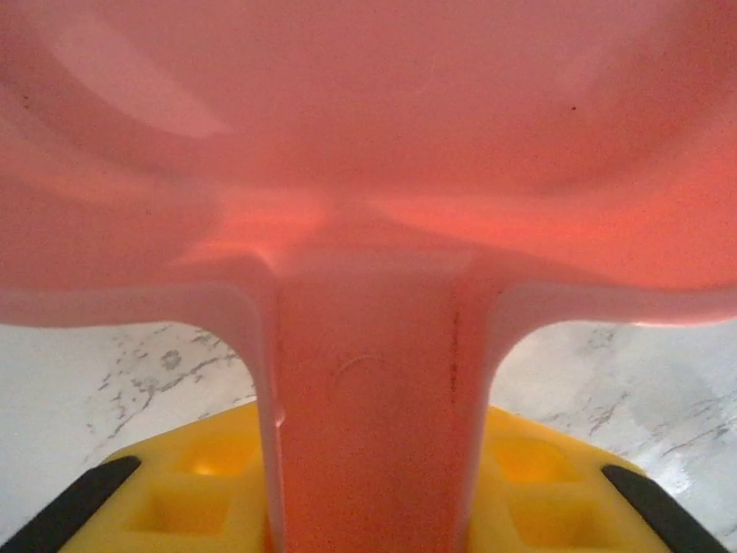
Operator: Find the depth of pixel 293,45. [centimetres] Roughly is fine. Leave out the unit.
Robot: 7
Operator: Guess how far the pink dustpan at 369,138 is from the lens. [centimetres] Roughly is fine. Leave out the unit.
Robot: 7
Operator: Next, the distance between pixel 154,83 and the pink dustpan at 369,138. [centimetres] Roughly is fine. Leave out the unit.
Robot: 4
